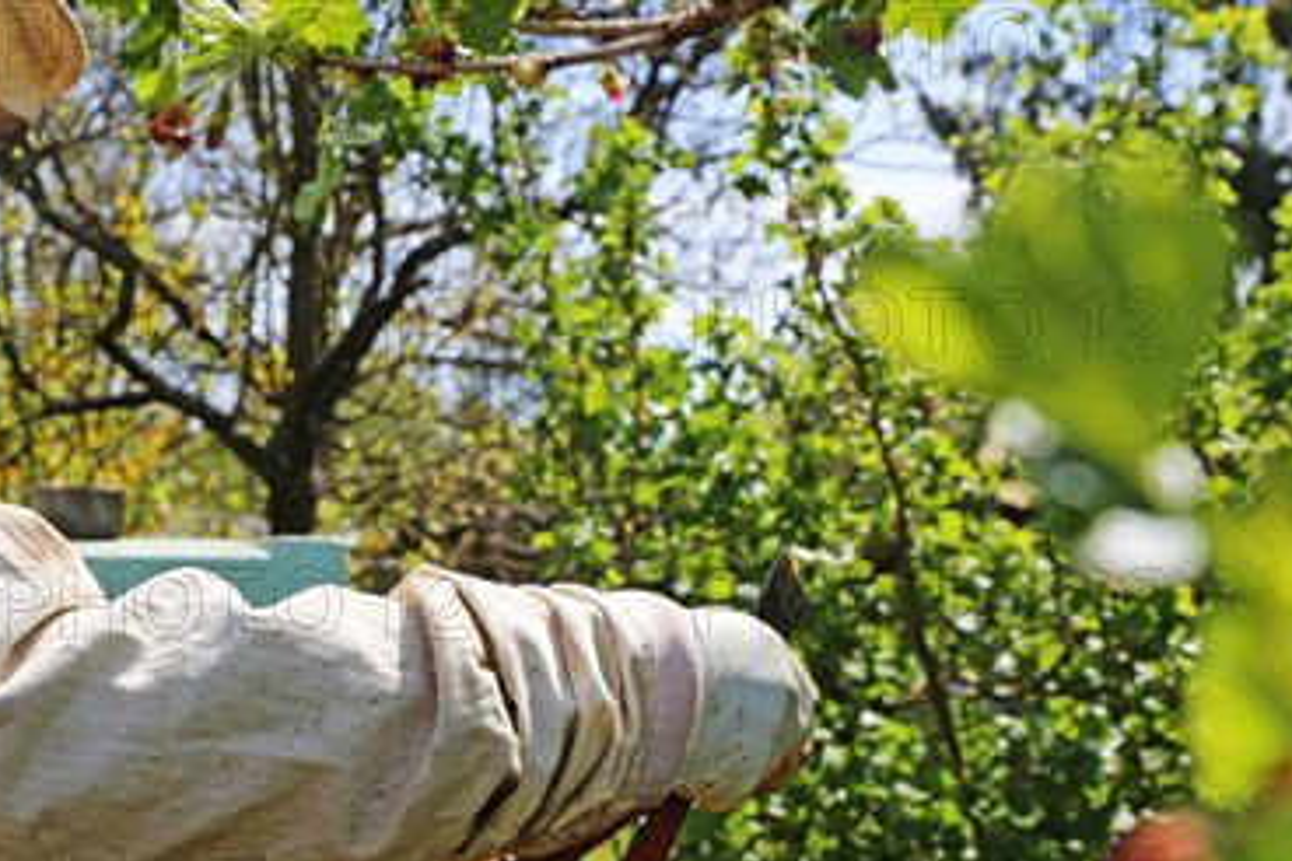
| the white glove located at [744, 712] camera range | 71.4 inches. |
